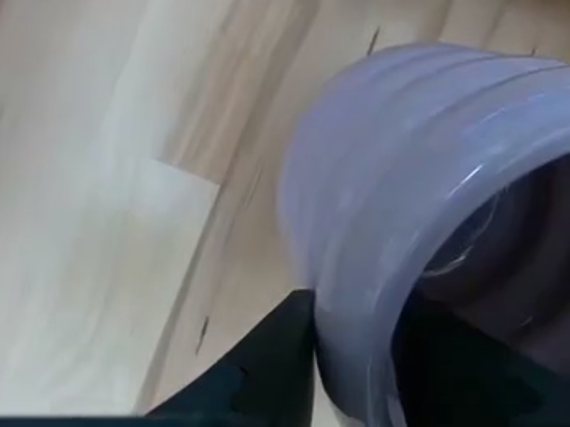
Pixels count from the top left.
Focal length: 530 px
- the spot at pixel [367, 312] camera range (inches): 3.1
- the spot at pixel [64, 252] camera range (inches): 6.3
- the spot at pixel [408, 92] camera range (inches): 4.0
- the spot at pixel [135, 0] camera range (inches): 6.1
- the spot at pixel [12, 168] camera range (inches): 6.1
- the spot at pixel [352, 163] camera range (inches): 3.9
